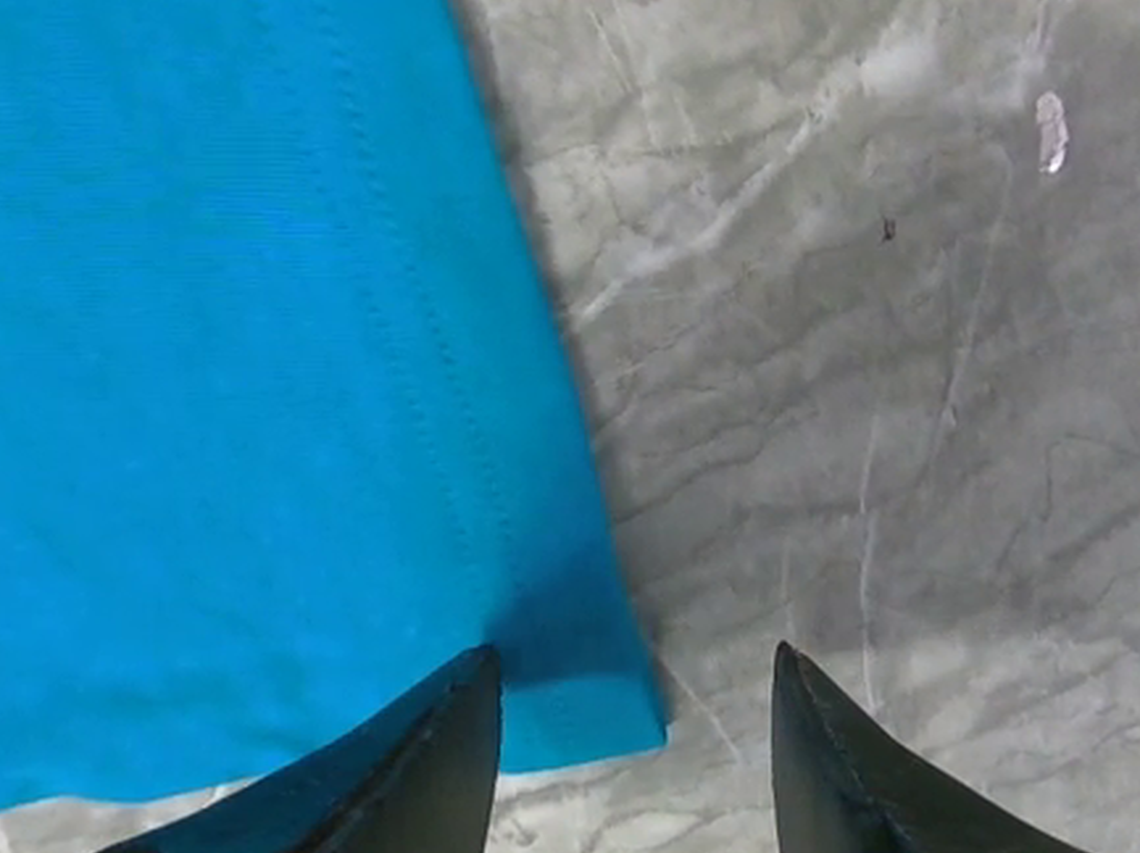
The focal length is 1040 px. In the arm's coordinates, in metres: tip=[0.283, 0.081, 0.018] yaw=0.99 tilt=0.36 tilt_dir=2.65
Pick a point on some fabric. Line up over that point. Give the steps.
Fabric: at (193, 422)
Spot straight below the gripper: (634, 659)
Error right in the image ≈ -0.060 m
Error up in the image ≈ 0.036 m
Image right, in the arm's axes = (cos(yaw), sin(yaw)) = (cos(0.99), sin(0.99)) = (0.549, 0.836)
Image up, in the arm's axes = (-sin(yaw), cos(yaw)) = (-0.836, 0.549)
Move = error right × image right + error up × image up = -0.060 × (0.549, 0.836) + 0.036 × (-0.836, 0.549) = (-0.063, -0.030) m
Target = tip + move = (0.283, 0.081) + (-0.063, -0.030) = (0.220, 0.051) m
Distance to move = √((-0.063)² + (-0.030)²) = 0.070 m
Lined up before moving (within 0.02 m)? 0.070 ≥ 0.02, so no
